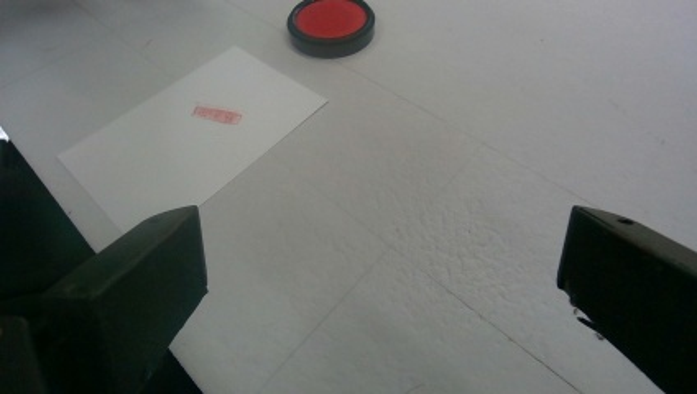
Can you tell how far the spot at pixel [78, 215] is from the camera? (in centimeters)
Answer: 20.6
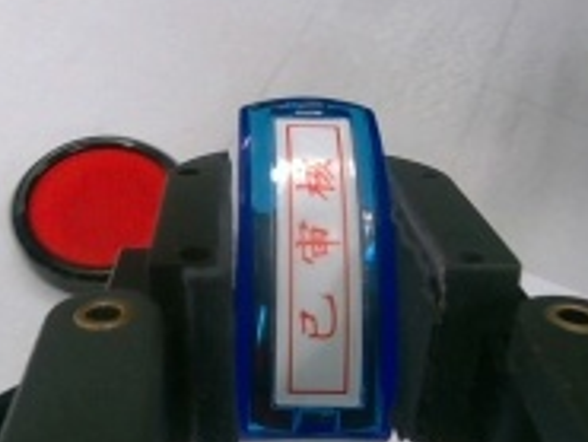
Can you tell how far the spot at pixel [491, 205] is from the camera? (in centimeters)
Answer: 30.0
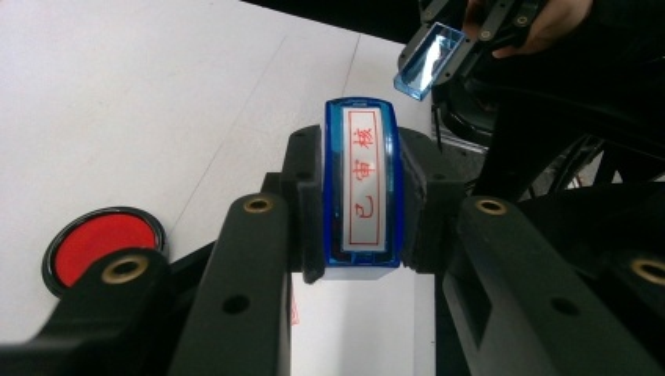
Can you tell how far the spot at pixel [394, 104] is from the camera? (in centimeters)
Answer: 39.4
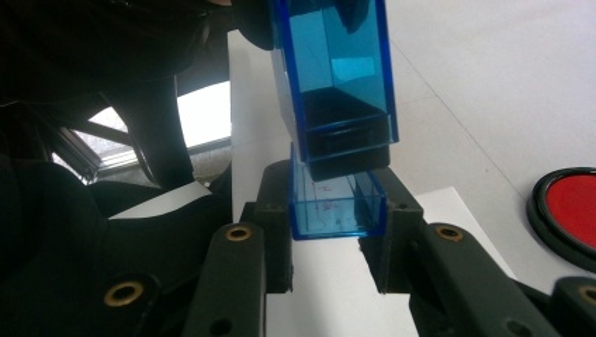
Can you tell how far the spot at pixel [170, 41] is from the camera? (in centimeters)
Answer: 26.6
